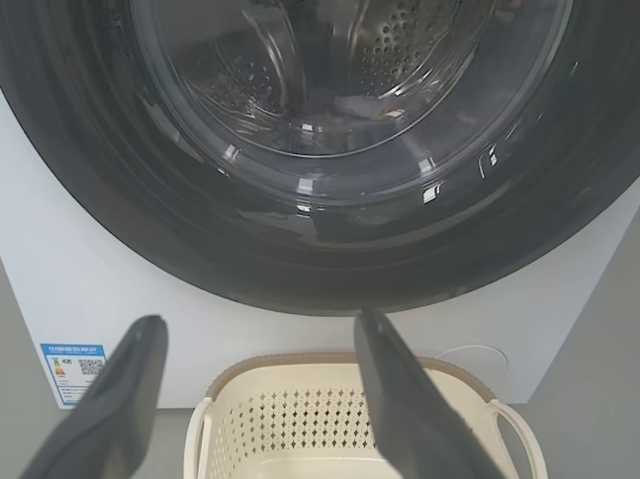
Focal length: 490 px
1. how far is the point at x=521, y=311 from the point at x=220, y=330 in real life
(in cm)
Close to 31.4 centimeters.
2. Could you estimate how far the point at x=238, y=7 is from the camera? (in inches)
I'd estimate 13.5 inches.
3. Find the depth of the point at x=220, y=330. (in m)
Around 0.490 meters.
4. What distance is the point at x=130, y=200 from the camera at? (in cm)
I'd say 36.2 centimeters.
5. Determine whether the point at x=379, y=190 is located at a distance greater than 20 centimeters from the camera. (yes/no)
yes
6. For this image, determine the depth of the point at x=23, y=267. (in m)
Estimated at 0.418 meters.
